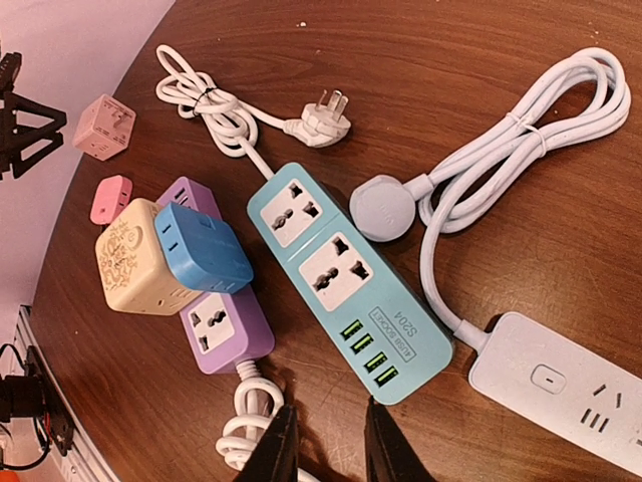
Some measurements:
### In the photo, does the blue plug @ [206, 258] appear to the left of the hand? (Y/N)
Y

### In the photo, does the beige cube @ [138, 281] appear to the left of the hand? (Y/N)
Y

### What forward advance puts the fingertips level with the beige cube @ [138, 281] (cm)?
8.5 centimeters

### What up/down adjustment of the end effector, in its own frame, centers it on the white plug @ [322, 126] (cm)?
up 6.8 centimeters

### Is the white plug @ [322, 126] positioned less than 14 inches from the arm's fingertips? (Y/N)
Y

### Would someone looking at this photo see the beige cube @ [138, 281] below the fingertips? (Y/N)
N

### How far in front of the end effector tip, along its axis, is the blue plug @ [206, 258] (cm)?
10.0 centimeters

